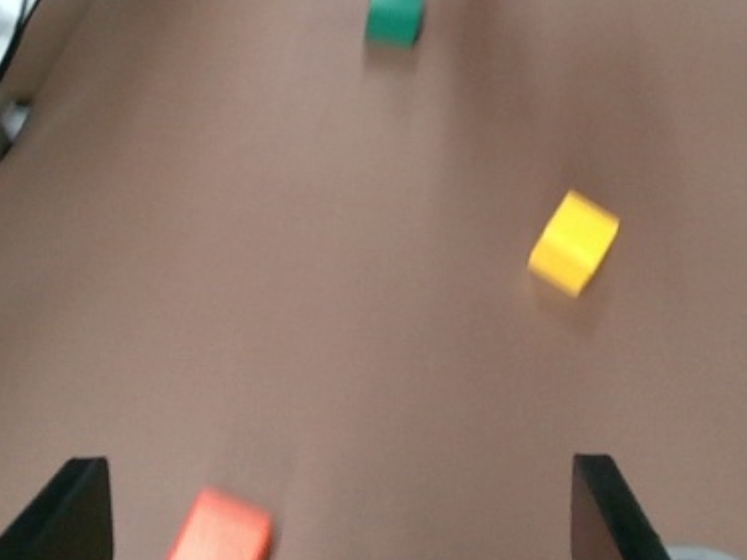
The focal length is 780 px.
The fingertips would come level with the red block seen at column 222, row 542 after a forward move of 11.4 inches.
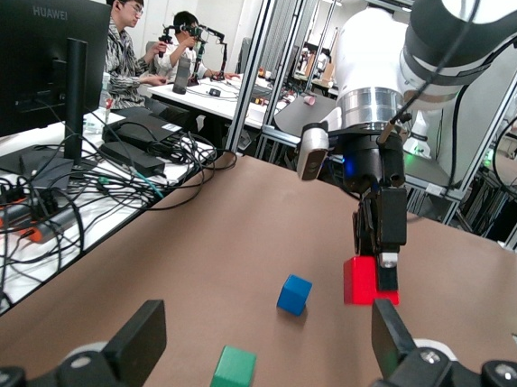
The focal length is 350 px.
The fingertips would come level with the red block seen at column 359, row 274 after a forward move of 10.5 inches.
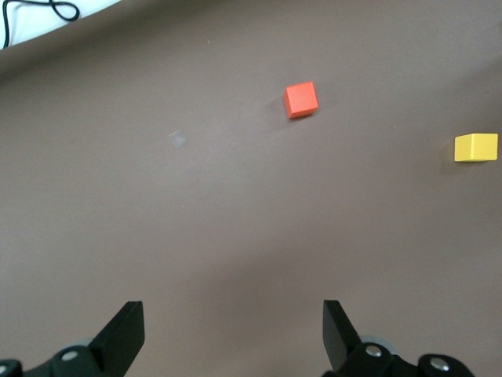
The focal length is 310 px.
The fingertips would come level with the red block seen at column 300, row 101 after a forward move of 15.5 inches.
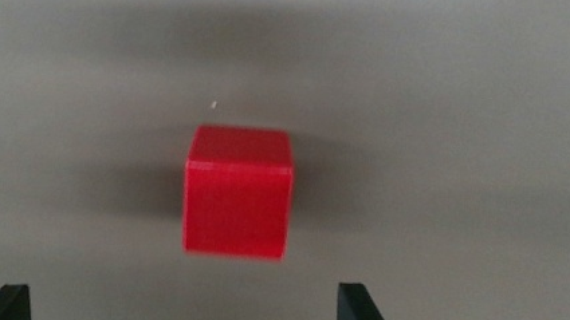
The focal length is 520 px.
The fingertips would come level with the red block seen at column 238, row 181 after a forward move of 3.0 inches.
